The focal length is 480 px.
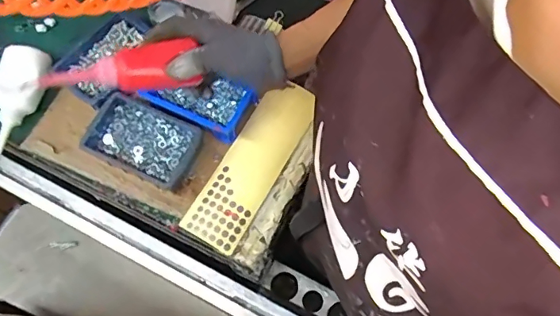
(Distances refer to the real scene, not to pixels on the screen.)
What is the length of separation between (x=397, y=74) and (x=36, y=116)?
62.1cm

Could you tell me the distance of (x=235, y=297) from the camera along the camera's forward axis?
0.65m

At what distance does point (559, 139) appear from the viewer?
0.17 meters

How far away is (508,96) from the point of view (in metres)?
0.19

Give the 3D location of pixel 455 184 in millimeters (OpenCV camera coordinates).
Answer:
(81, 12, 221)

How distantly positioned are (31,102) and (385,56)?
1.999ft

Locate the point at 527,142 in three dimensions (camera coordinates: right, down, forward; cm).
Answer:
(9.5, -0.6, 18.5)

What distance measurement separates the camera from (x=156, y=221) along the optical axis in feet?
2.17

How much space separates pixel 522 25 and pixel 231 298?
53.4 cm

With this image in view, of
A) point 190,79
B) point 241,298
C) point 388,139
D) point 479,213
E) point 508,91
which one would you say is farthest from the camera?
point 241,298

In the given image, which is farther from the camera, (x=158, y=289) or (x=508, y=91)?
(x=158, y=289)

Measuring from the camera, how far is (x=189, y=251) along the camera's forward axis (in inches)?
25.85

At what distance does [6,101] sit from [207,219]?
34.1 centimetres

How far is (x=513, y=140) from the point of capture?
0.19 meters

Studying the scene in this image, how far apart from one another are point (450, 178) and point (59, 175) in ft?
2.02

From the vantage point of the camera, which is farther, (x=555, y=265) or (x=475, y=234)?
(x=475, y=234)

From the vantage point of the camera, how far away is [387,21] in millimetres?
263

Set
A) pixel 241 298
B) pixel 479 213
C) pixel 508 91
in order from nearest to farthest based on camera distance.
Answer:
pixel 508 91
pixel 479 213
pixel 241 298

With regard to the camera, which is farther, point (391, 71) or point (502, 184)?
point (391, 71)

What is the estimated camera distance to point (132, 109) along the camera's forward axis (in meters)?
0.68

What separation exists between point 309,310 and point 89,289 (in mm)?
306

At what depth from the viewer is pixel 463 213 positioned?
221mm

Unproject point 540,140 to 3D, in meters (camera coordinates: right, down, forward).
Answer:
(0.098, -0.007, 0.181)
